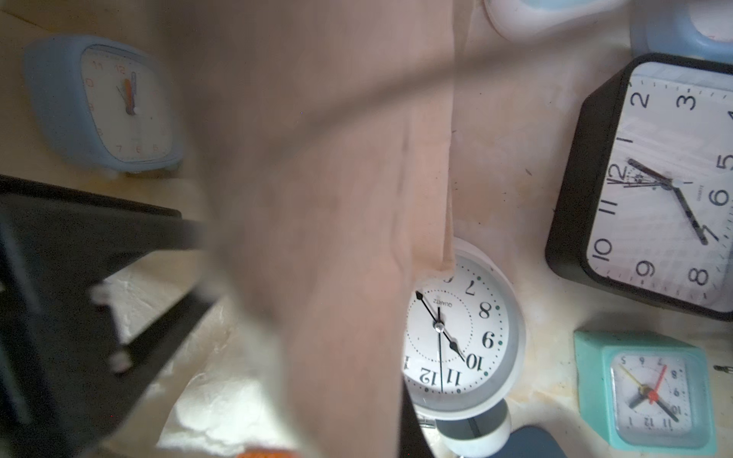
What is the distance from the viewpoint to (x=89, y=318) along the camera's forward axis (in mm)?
74

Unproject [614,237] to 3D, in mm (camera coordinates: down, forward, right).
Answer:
(8, 172, 165)

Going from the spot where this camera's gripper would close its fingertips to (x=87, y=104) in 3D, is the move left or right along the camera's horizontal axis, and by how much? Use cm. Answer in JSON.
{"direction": "left", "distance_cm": 20.7}

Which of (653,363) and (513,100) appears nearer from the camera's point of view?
(653,363)

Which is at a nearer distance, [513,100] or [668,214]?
[668,214]

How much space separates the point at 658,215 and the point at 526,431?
0.553 ft

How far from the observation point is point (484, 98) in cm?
22.1

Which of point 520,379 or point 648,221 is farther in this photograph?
point 520,379

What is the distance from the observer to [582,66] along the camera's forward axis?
21.1 cm

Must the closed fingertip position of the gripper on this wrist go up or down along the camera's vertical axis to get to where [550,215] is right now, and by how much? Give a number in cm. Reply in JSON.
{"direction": "up", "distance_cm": 5.8}

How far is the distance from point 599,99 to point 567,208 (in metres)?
0.076

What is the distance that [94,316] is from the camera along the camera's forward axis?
0.247ft

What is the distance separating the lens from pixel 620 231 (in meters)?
0.172

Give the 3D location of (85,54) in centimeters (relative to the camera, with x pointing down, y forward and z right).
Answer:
(-11.3, 18.2, -20.2)

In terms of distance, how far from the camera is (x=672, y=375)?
0.543ft

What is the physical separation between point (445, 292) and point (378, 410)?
12.6 centimetres

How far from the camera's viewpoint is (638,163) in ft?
0.569

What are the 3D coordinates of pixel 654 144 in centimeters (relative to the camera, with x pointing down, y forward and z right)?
(-5.1, 17.3, 19.3)

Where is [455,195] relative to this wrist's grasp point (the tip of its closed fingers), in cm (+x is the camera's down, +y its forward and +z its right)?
(-7.4, 12.3, 7.3)

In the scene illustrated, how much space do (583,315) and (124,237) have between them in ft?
0.903

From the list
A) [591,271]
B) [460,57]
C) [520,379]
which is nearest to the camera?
[591,271]

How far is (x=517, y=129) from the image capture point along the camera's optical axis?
0.215m

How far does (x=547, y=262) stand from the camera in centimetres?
19.8

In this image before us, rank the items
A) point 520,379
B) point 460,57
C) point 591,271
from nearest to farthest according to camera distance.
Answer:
point 591,271 < point 520,379 < point 460,57

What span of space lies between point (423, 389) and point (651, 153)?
21.5cm

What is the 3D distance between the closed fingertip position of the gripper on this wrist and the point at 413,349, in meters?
0.098
